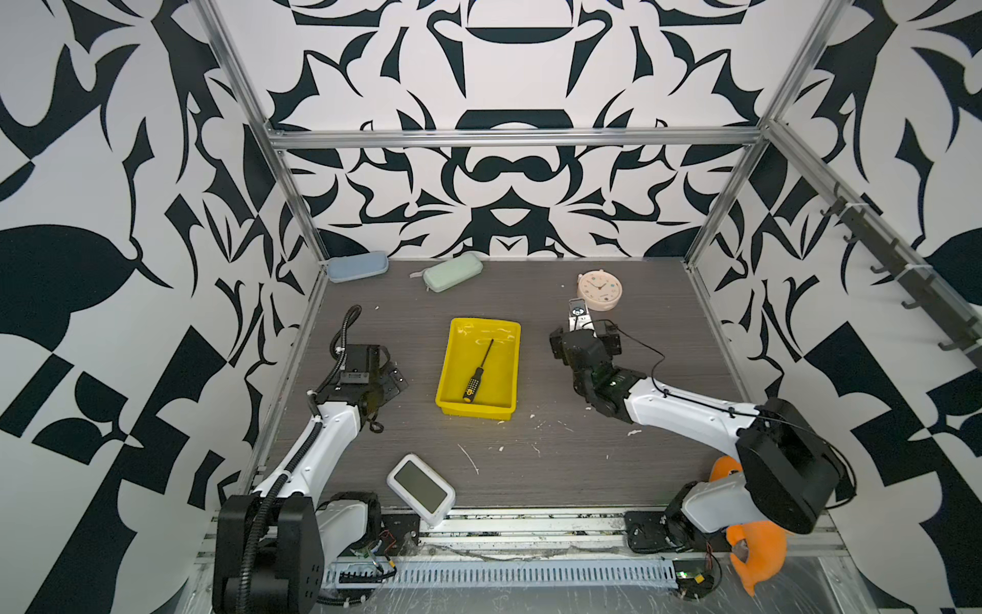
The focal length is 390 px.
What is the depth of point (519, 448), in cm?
86.6
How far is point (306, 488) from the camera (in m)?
0.443
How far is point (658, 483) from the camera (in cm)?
82.0
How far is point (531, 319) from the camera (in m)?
1.101
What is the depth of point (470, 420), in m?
0.906
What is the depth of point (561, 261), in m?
1.273
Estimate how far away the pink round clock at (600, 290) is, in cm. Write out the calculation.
True size ≈ 14.0 cm
Edges: (576, 290), (623, 290)
Apparent size = 623 − 576 = 47 px
Distance = focal length × true size ÷ apparent size = 390 × 14.0 ÷ 47 = 116.2 cm
